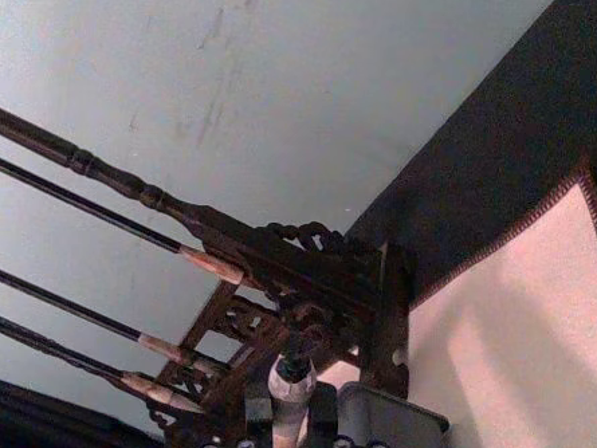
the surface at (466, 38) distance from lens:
35.3 cm
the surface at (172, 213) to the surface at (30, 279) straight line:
52.3 cm
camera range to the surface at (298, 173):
47.1 cm
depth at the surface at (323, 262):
30.6 cm
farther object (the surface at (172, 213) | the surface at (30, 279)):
The surface at (30, 279)
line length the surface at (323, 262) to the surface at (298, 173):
17.8 cm
